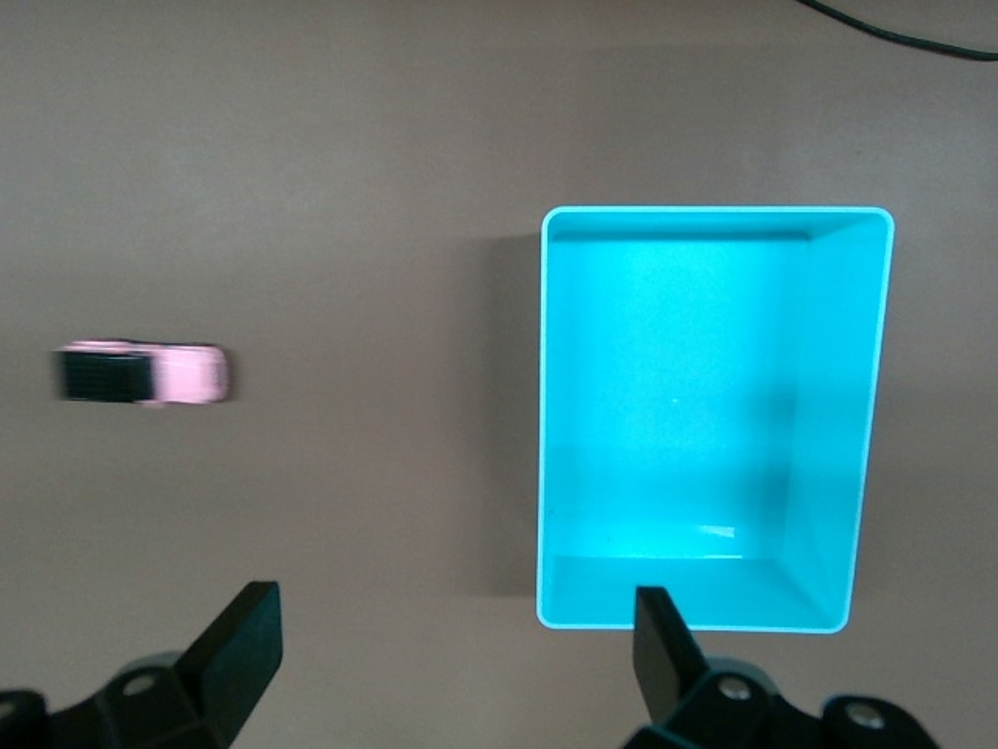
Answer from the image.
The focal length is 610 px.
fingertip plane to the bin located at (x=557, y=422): 0.329m
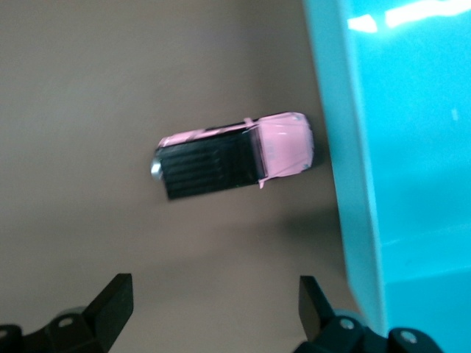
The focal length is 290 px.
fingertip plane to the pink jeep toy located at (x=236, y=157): 0.039m
